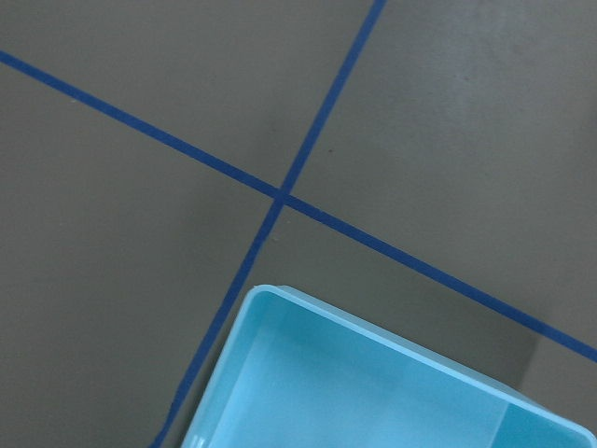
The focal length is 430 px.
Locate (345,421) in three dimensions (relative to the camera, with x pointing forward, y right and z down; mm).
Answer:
(377, 41, 175)

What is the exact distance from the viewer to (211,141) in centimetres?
39.8

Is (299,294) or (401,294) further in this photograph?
(401,294)

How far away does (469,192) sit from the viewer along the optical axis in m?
0.38

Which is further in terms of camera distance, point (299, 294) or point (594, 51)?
point (594, 51)

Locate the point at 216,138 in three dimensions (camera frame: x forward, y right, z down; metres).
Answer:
(0.398, -0.076, -0.078)

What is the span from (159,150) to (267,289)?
17.7 centimetres

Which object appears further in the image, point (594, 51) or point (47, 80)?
point (47, 80)

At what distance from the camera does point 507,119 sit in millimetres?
384

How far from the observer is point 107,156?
403 mm

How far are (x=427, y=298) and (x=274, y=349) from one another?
144 mm

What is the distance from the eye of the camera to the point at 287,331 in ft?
1.26

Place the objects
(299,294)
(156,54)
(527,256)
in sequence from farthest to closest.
(156,54), (527,256), (299,294)

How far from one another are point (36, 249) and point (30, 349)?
0.306 ft

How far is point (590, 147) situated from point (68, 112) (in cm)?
47.7

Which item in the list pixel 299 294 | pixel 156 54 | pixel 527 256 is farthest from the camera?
pixel 156 54

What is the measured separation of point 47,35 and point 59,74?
0.134 feet

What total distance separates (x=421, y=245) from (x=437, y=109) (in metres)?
0.12

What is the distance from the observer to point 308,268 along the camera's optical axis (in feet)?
1.28

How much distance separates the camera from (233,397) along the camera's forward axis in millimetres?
387

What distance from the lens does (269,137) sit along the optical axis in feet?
1.30

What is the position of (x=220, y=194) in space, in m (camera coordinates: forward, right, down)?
(0.396, -0.072, -0.026)

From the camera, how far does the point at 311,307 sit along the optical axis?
305 millimetres
